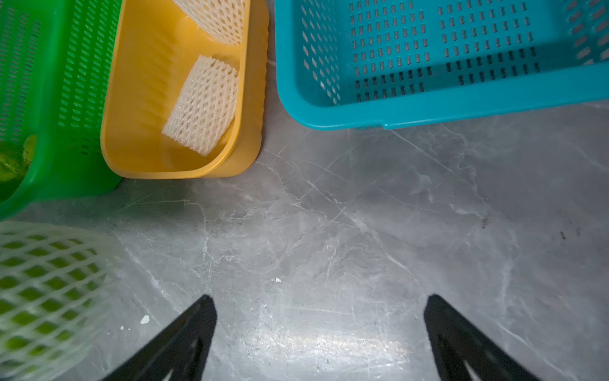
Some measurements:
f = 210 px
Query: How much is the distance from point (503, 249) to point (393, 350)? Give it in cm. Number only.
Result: 12.9
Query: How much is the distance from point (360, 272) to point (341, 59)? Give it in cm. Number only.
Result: 21.0
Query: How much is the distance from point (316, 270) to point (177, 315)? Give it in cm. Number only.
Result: 17.7
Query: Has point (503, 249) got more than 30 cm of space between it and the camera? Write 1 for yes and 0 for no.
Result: 0
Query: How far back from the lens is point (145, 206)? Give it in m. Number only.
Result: 0.282
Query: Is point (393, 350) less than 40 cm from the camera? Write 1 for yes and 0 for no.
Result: 1
